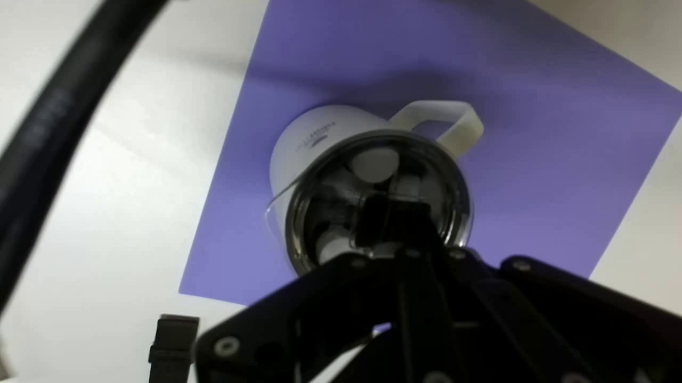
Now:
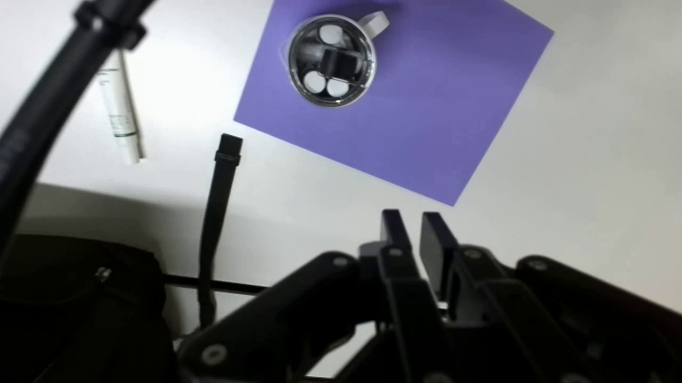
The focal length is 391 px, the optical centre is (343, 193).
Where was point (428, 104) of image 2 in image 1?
[505, 224]
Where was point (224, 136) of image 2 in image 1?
[163, 321]
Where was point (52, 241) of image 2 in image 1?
out of view
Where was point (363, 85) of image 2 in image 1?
hidden
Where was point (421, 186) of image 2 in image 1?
hidden
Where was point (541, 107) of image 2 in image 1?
[663, 206]
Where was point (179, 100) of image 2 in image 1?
[71, 274]
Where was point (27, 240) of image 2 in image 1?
out of view
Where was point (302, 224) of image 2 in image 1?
out of view
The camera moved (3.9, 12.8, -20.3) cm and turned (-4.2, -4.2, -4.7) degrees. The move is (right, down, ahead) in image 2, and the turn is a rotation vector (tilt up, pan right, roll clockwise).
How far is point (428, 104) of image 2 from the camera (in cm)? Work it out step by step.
In image 1: (505, 224)
Lens distortion: small
Corrected for the turn = (505, 224) rotated by (4.2, 4.2, 4.7) degrees = (537, 211)
Shift in x = 537 - 428 = 109 px
Pixels from centre = 537 - 343 = 194 px
Depth = (focal length * move right - pixels from centre * move ahead) / shift = (391 * 3.9 - 194 * (-20.3)) / 109 = (1524.9 - (-3938.2)) / 109 = 5463.1 / 109 = 50.1 cm
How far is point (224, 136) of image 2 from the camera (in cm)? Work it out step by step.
In image 1: (163, 321)
Lens distortion: small
Corrected for the turn = (163, 321) rotated by (4.2, 4.2, 4.7) degrees = (192, 273)
Shift in y = 273 - 136 = 137 px
Pixels from centre = 273 - 193 = 80 px
Depth = (focal length * move down - pixels from centre * move ahead) / shift = (391 * 12.8 - 80 * (-20.3)) / 137 = (5004.8 - (-1624)) / 137 = 6628.8 / 137 = 48.4 cm
